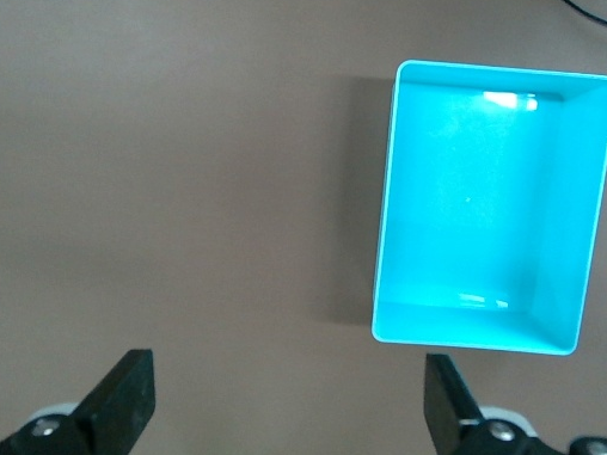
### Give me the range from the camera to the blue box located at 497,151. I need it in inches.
Depth: 23.8 in.

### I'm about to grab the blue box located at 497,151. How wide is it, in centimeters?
25.1 cm wide.

